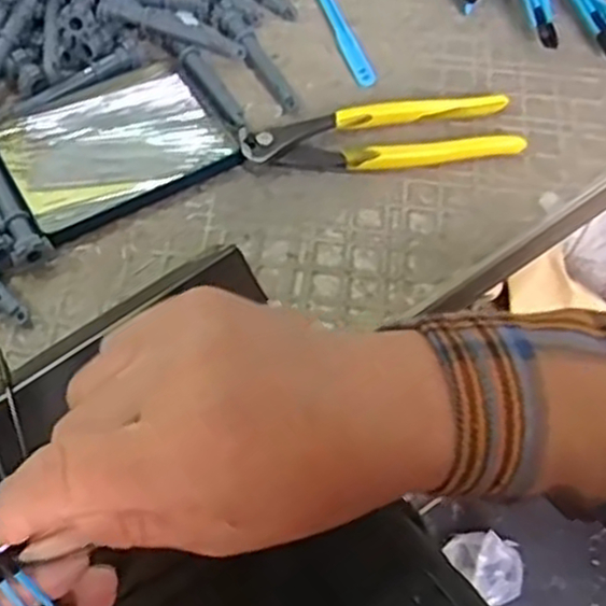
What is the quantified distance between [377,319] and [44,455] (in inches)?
10.06

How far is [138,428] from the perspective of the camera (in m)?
0.216

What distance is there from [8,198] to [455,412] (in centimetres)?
31.0

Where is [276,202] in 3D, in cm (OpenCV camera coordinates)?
(-1.6, -5.8, 48.4)

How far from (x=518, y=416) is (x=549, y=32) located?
1.198 ft

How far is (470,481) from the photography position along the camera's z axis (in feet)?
0.856

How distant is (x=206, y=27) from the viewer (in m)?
0.558

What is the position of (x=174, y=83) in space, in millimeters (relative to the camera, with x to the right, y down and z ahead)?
(-83, -140, 529)

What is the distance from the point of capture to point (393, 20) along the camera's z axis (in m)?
0.582

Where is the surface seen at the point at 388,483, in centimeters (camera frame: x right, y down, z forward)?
(2.4, 5.3, 24.6)

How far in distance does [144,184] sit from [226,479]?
0.306 metres

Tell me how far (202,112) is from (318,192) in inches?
3.68

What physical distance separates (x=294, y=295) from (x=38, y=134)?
193 millimetres

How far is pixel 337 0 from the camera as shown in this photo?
58.2cm

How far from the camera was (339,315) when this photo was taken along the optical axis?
1.467ft

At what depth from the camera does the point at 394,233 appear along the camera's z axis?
47.7 cm

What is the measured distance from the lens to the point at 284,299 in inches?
17.75

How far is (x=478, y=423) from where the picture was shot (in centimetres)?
25.6
